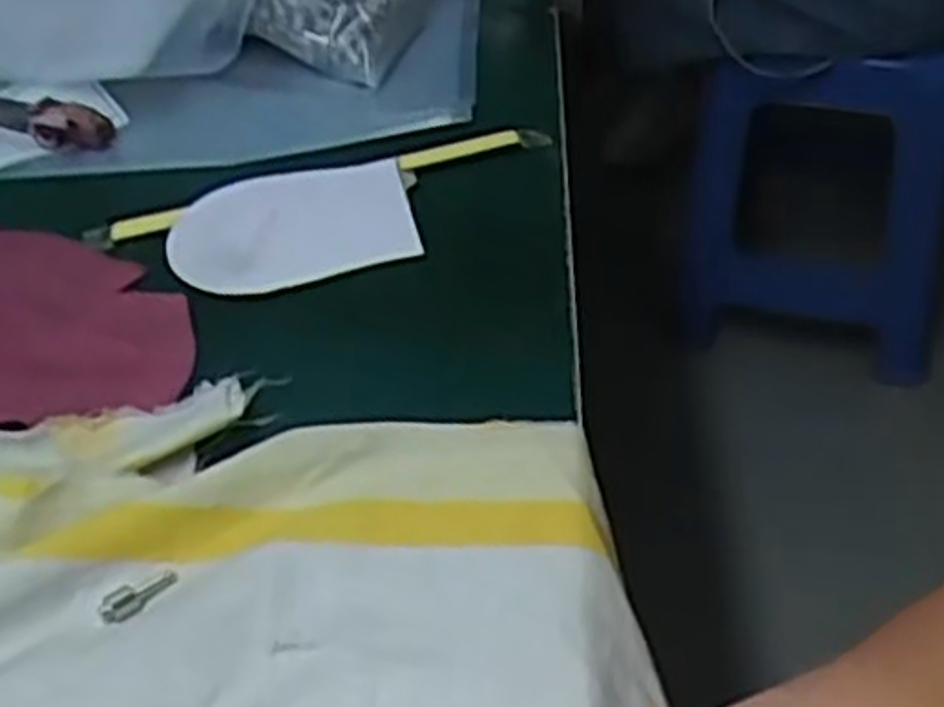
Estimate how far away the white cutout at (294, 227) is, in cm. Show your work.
Opposite edges: (167, 259), (408, 199)
Real size ≈ 10.3 cm
Size in the image = √((408 − 167)² + (259 − 199)²) = 248 px
Focal length ≈ 1140 px
Depth = focal length × real size ÷ size in the image = 1140 × 10.3 ÷ 248 = 47.3 cm
